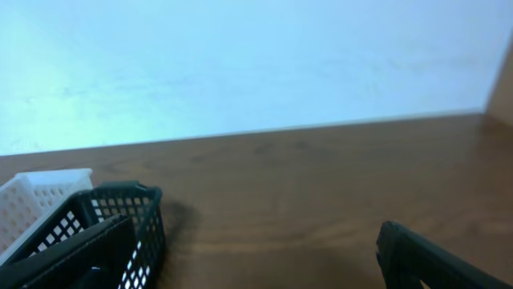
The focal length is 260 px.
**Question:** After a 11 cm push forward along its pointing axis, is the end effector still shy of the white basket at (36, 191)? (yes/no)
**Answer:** yes

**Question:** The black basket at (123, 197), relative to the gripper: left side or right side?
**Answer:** The answer is left.

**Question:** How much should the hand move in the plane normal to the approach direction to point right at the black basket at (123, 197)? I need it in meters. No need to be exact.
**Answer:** The in-plane displacement from the gripper axis to the black basket at (123, 197) amounts to 0.17 m to the left and 0.13 m down.

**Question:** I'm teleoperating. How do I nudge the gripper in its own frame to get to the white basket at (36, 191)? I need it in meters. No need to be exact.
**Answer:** It's 0.33 m to the left, 0.16 m down and 0.25 m forward.

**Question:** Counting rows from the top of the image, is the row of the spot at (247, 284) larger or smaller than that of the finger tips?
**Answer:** The row number is larger for the spot at (247, 284).

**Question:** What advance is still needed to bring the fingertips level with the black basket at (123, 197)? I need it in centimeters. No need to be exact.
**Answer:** The black basket at (123, 197): 21 cm.

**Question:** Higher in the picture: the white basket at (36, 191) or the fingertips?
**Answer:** In the picture, the white basket at (36, 191) appears higher than the fingertips.

